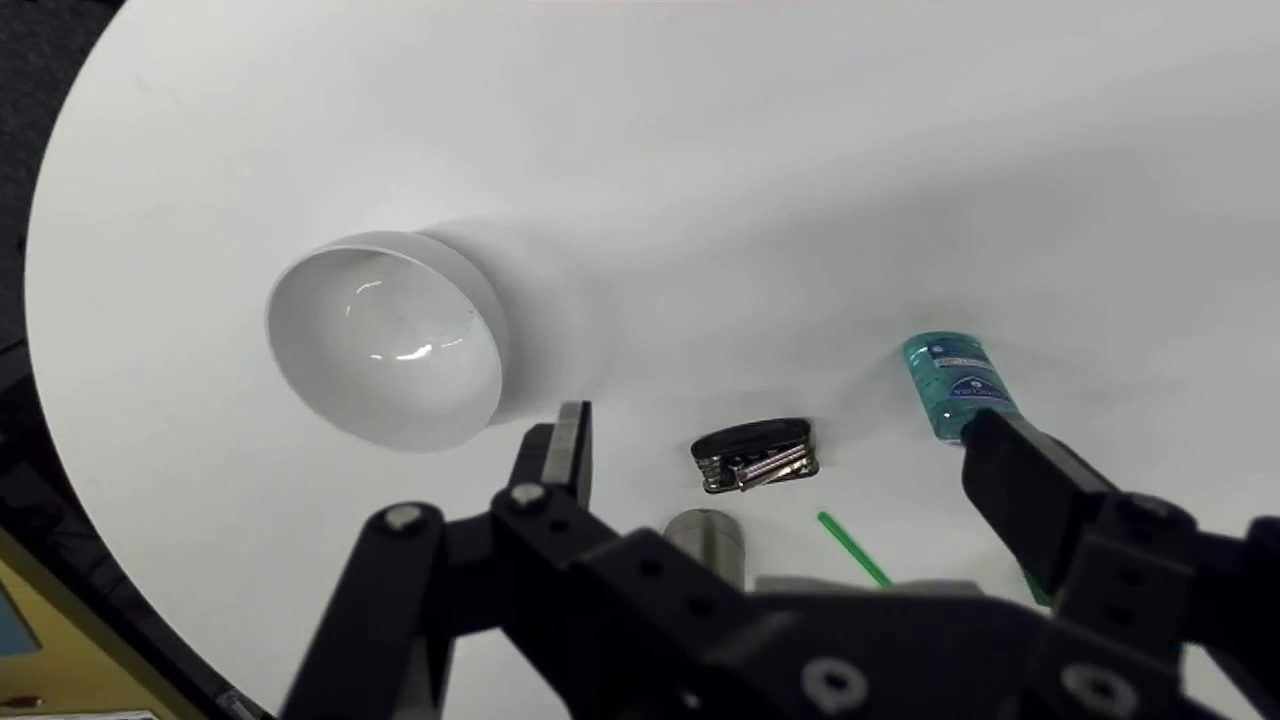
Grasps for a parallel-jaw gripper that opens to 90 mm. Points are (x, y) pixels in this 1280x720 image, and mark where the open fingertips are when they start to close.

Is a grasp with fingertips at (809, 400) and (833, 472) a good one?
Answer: No

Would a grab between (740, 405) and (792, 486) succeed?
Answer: Yes

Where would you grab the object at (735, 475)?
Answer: [[724, 408], [775, 487]]

